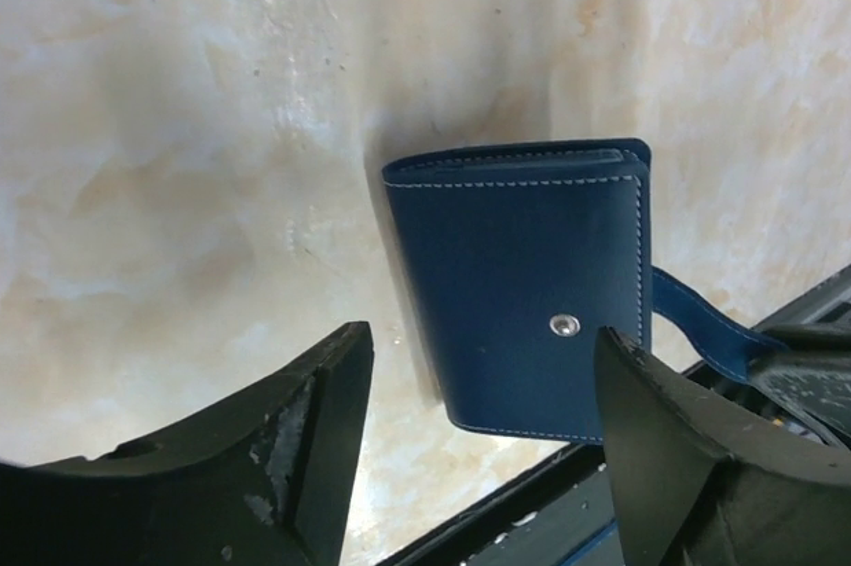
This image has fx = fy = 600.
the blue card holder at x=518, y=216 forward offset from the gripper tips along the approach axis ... 3.6 centimetres
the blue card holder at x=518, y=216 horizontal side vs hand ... right
